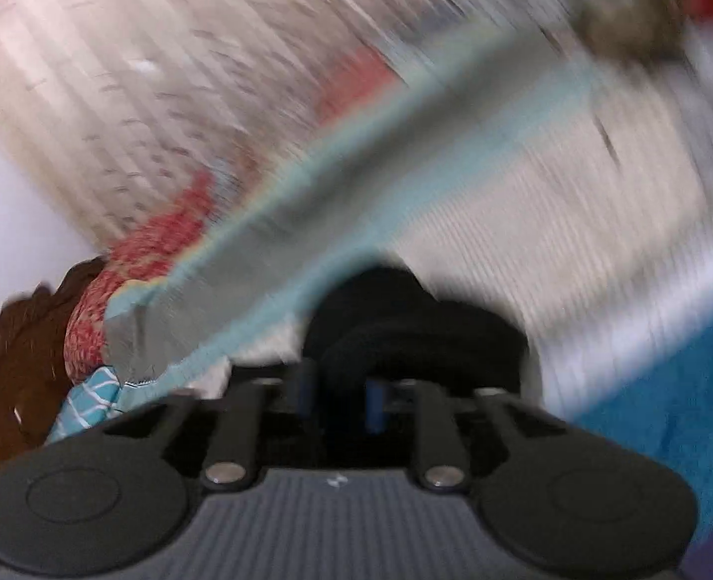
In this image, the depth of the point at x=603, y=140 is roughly 332 mm.
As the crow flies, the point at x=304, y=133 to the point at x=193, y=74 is 619 mm.
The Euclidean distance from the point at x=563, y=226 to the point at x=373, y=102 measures 532 mm.
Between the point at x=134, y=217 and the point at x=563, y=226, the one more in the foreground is the point at x=563, y=226.
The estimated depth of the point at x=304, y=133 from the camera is 925 mm.
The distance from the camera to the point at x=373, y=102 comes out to 699 mm.
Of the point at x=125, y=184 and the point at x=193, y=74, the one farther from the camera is the point at x=125, y=184.
